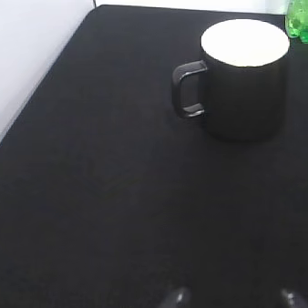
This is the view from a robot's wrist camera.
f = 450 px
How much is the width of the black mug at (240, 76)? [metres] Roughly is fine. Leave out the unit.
0.10
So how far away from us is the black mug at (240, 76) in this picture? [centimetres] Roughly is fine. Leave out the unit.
39
